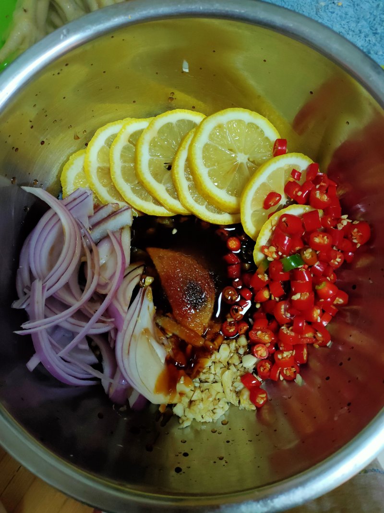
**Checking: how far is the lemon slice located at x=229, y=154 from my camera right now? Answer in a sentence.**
The lemon slice located at x=229, y=154 appears at a camera distance of 26.0 cm.

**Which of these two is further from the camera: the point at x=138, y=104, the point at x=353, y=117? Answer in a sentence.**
Of the pair the point at x=138, y=104 and the point at x=353, y=117, the one farther out is the point at x=138, y=104.

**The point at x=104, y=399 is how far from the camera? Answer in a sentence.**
Relative to the camera, the point at x=104, y=399 sits at a depth of 25.0 cm.

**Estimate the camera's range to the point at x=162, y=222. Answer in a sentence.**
The z-distance from the camera to the point at x=162, y=222 is 28.5 cm.

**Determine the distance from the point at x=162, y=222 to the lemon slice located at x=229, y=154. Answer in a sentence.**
The estimated distance from the lemon slice located at x=229, y=154 to the point at x=162, y=222 is 6.0 cm.

